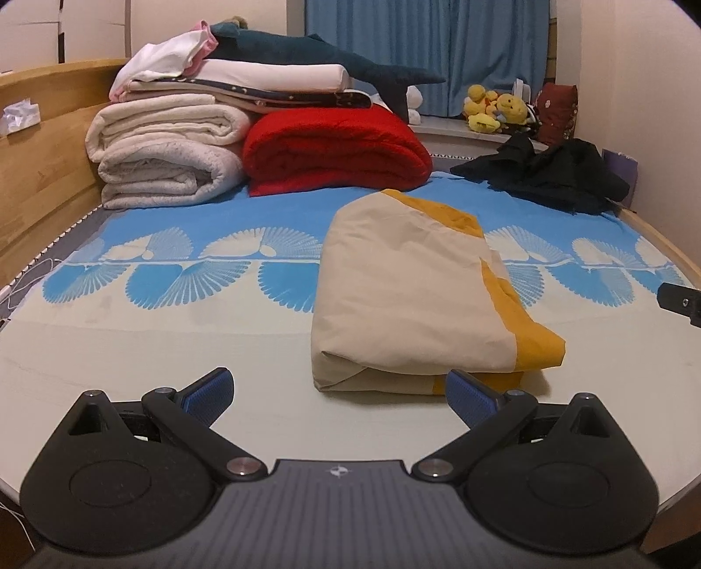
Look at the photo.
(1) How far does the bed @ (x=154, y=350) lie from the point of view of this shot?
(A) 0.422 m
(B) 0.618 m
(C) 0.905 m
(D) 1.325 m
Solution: A
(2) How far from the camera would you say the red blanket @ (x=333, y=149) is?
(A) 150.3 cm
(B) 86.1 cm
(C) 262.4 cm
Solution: B
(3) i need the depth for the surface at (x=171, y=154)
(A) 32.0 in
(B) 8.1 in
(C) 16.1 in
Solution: A
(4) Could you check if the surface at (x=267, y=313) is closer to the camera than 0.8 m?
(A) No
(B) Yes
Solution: B
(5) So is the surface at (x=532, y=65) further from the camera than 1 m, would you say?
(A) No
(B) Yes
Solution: B
